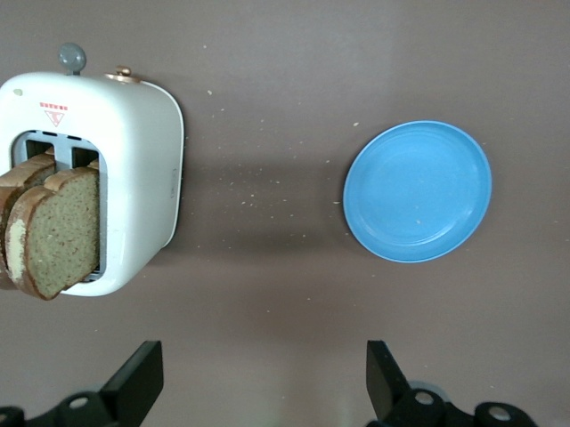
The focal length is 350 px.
- If the blue plate at (419, 184) were pushed a little toward the left edge of the frame, would it get farther from the centre?
- No
- Which way must the camera pan, left or right, for the toaster to leave the frame without ever passing the middle?
- Right
- Gripper's trailing side when heading for the toaster, camera view: right or left?
- Right
